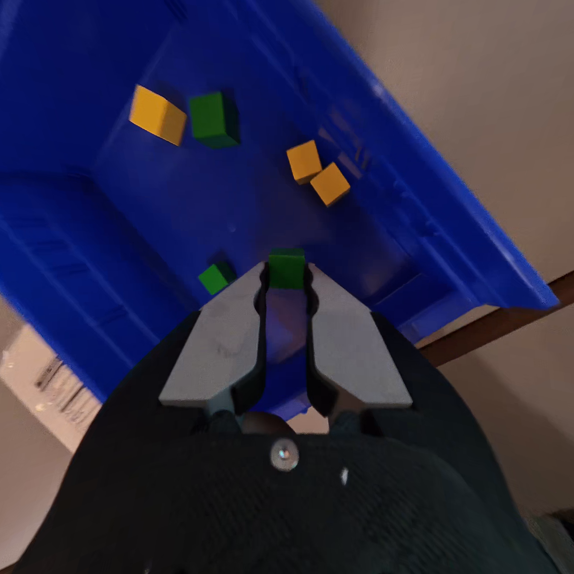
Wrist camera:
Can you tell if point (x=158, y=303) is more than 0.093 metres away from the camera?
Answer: Yes.
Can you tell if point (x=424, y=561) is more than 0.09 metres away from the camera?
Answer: No.
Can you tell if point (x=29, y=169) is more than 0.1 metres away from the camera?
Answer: Yes.
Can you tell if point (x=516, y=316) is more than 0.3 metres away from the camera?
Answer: No.
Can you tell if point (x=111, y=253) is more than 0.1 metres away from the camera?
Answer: Yes.
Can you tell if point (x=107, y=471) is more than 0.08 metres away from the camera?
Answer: No.
